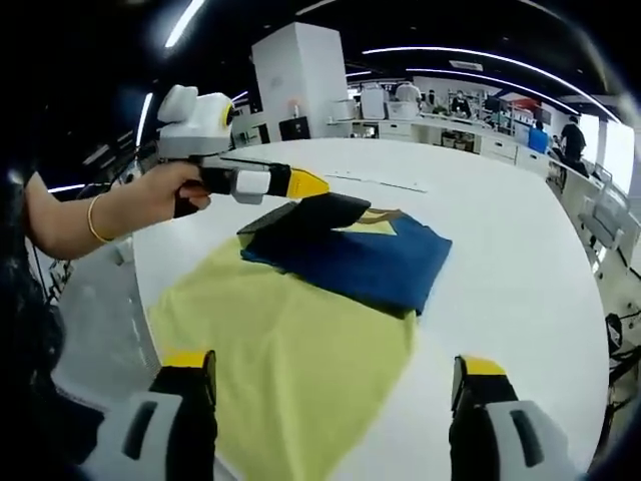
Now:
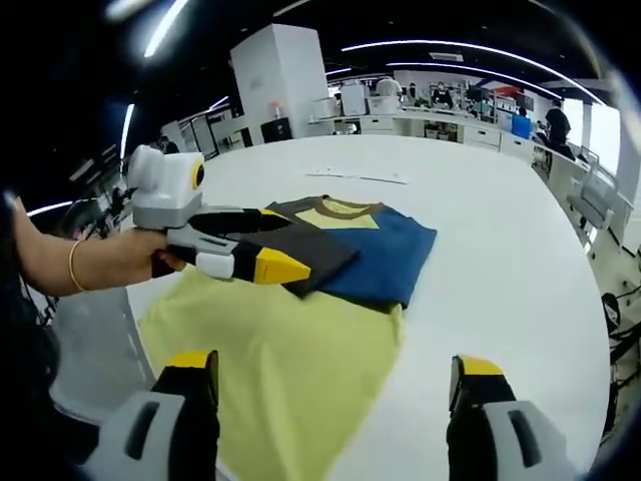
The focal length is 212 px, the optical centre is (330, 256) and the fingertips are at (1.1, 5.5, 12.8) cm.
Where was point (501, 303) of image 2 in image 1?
[509, 315]
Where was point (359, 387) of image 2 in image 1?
[369, 389]
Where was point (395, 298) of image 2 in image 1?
[409, 304]
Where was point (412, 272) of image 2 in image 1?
[426, 280]
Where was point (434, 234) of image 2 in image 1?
[449, 245]
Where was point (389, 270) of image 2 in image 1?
[404, 276]
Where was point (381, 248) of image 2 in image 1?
[397, 254]
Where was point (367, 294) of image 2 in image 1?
[382, 298]
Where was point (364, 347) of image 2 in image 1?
[376, 350]
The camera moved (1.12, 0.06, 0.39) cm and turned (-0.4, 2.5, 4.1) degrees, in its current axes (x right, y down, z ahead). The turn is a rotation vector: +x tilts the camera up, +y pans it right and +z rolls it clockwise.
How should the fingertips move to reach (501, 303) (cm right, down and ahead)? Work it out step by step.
Match in image 1: (509, 315)
Lens distortion: too large to triangulate
Depth by eye ~ 18.2 cm
Right of the camera ~ 19.8 cm
Down from the camera ~ 5.4 cm
Offset = (right, down, depth) - fingertips = (19.8, 5.4, 18.2) - (1.1, 5.5, 12.8) = (18.7, -0.1, 5.4) cm
If I closed now, would that point be between the fingertips? no
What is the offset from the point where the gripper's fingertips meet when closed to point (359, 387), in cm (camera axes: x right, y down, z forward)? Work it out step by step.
Match in image 1: (369, 389)
Lens distortion: too large to triangulate
Depth by eye ~ 16.0 cm
Right of the camera ~ 2.5 cm
Down from the camera ~ 11.6 cm
Offset = (right, down, depth) - fingertips = (2.5, 11.6, 16.0) - (1.1, 5.5, 12.8) = (1.4, 6.1, 3.2) cm
If I closed now, would that point be between the fingertips? no
